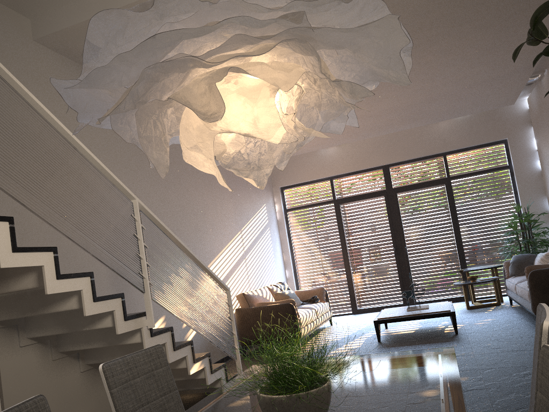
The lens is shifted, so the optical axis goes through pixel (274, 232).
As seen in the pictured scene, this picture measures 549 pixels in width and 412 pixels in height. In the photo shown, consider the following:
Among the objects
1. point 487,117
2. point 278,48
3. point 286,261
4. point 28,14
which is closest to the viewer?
point 278,48

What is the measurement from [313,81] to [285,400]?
976mm

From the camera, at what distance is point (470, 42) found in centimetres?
550

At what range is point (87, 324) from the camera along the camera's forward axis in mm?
3447

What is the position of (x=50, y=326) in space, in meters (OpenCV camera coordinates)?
(-1.67, 0.71, 3.55)

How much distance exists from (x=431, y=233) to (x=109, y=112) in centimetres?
892

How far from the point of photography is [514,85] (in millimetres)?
7415

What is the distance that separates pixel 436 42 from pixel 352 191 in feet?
15.6

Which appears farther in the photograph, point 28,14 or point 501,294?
point 501,294

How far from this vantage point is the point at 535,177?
871cm

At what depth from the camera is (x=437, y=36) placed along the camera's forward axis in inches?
205

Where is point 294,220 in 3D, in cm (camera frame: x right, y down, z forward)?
(43, -26, 1032)

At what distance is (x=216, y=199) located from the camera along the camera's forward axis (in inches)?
293

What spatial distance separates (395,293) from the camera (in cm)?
962

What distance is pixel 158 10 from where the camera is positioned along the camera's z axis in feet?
3.84

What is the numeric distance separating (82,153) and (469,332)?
5079 mm

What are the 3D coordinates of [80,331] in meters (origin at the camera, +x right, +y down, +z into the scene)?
(-1.42, 0.72, 3.47)

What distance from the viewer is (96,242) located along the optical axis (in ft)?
10.4

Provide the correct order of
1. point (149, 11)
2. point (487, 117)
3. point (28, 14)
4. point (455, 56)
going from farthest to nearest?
point (487, 117) → point (455, 56) → point (28, 14) → point (149, 11)

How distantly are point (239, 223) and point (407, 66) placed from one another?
22.1 feet

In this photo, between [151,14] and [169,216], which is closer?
[151,14]

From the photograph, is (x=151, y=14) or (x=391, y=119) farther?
(x=391, y=119)

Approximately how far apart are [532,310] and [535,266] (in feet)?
1.77
